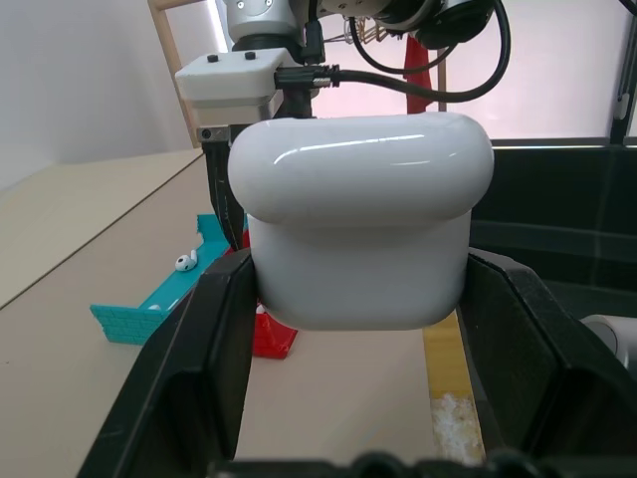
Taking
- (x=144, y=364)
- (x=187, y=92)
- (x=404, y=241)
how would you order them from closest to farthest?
(x=144, y=364) < (x=404, y=241) < (x=187, y=92)

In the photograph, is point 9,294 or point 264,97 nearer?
point 264,97

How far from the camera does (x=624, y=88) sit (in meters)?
1.192

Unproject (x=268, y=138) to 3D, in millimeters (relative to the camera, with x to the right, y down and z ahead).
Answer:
(-10, -19, 74)

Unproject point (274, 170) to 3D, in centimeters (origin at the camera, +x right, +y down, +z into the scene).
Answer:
(-0.8, -1.3, 7.2)

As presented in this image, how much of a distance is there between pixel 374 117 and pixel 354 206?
0.060 ft

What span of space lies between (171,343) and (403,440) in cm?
15.7

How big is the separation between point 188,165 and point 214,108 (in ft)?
1.781

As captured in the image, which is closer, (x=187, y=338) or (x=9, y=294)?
(x=187, y=338)

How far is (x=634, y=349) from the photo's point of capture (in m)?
0.311

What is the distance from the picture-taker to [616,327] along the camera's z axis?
325 mm

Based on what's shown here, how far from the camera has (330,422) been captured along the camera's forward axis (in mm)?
197

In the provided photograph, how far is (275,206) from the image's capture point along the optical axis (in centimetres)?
7.5

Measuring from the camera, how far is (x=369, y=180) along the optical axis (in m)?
0.071

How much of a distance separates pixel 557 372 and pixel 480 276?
0.028 m

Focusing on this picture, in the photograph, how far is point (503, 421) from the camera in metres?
0.071

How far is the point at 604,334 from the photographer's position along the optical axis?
33.3 centimetres

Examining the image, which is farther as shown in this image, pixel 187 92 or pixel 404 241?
pixel 187 92

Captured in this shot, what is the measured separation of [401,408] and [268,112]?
16.5 centimetres

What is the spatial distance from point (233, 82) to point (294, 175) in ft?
0.416

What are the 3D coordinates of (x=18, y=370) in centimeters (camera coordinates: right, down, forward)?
(-21.6, 9.4, 27.3)

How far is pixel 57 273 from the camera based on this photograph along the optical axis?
15.99 inches

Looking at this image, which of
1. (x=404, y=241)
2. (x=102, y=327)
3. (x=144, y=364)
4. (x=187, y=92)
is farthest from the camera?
(x=102, y=327)
